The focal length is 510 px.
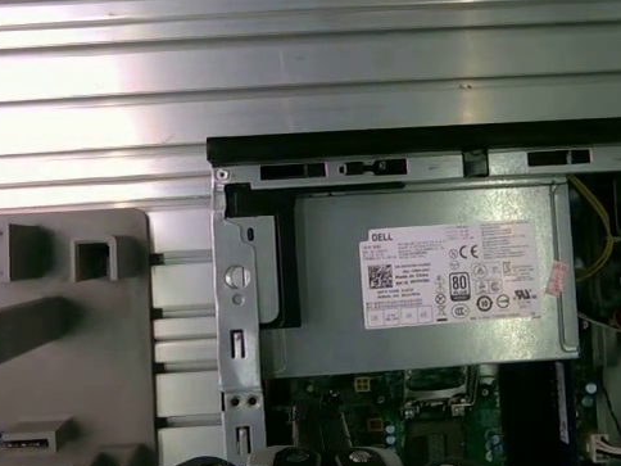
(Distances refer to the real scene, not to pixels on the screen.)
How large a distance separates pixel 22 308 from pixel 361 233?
225 millimetres

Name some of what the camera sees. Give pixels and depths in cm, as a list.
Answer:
- power supply (431, 280): 22.2 cm

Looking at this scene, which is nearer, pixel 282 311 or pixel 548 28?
pixel 282 311

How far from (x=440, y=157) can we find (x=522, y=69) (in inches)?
9.01

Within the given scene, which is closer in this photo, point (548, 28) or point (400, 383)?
point (400, 383)

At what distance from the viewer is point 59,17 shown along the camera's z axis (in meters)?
0.37

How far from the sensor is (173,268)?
1.220 feet

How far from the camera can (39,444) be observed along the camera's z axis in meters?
0.34

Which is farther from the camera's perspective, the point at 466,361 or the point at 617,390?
the point at 617,390

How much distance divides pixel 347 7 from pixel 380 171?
22.6 centimetres

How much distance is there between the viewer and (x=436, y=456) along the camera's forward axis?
363 millimetres

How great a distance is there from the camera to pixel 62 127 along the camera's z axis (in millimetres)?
369

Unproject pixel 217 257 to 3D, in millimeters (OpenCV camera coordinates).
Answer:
(-37, 10, 203)

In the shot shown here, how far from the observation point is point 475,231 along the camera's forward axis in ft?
0.73

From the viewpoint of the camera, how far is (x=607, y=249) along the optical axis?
0.31m

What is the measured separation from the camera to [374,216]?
22.0 centimetres

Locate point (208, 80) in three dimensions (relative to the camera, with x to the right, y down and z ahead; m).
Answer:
(-0.077, -0.115, 0.376)

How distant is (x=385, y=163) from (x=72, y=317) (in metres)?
0.27
